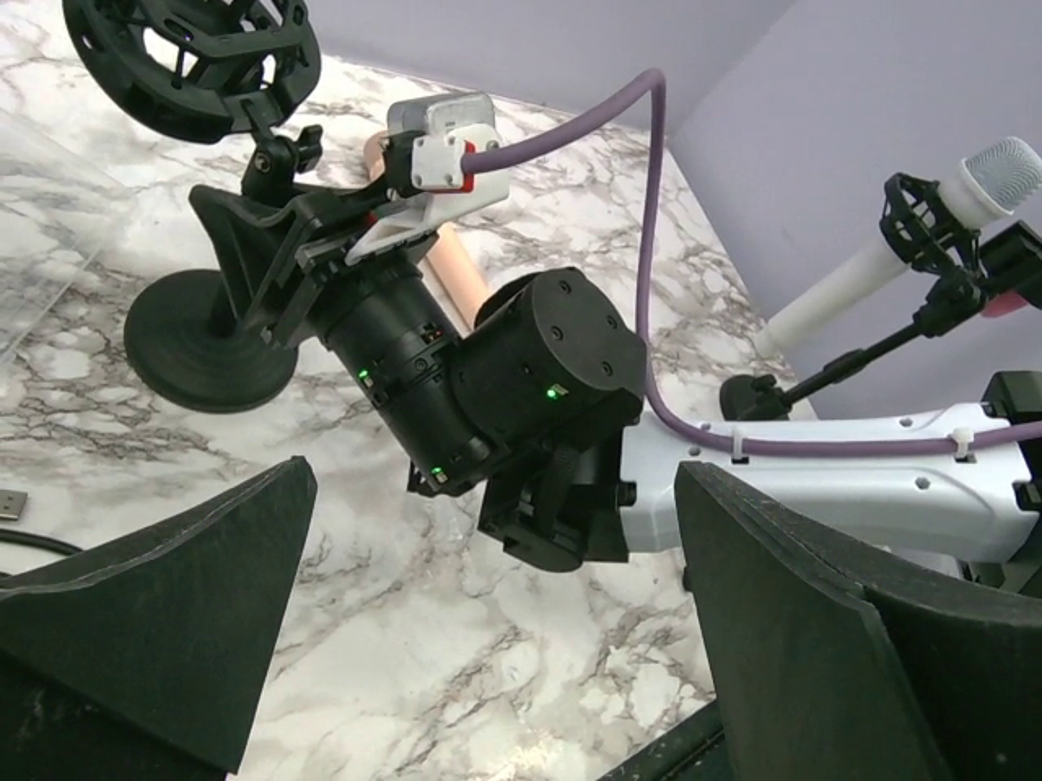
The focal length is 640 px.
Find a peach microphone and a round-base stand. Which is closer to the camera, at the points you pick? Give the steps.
Peach microphone: at (450, 261), depth ≈ 56.8 cm
Round-base stand: at (189, 353), depth ≈ 41.3 cm
Comparison: 41.3 < 56.8
Answer: round-base stand
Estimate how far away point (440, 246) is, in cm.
56.9
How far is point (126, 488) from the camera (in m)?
0.371
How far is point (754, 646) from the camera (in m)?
0.101
